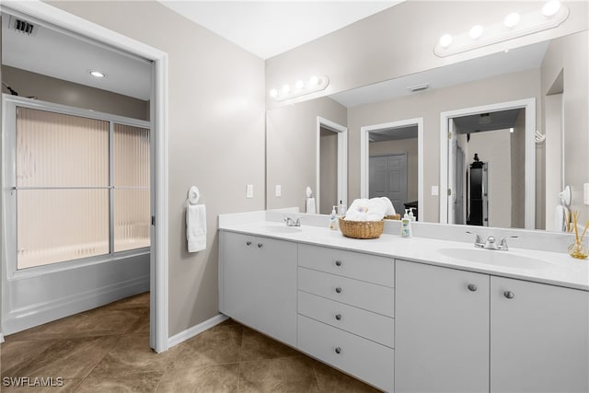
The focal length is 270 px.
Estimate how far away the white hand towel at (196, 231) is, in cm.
202.1
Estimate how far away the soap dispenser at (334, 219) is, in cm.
212.1
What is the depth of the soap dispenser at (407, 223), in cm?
176.0
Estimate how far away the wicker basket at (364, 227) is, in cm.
170.2
